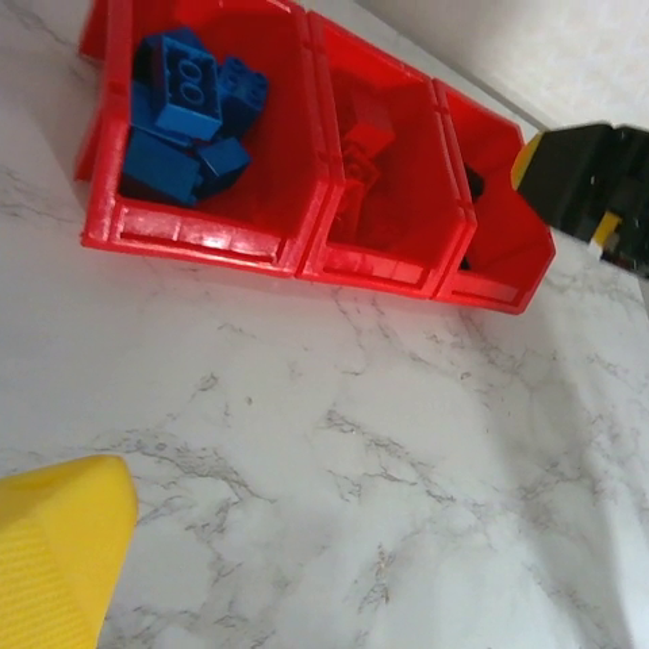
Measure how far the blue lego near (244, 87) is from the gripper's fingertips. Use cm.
32.4 centimetres

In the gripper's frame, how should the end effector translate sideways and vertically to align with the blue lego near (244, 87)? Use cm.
left 10.5 centimetres and up 3.7 centimetres

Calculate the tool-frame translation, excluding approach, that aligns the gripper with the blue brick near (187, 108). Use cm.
left 12.2 centimetres and up 3.2 centimetres

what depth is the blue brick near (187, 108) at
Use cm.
29.5 centimetres

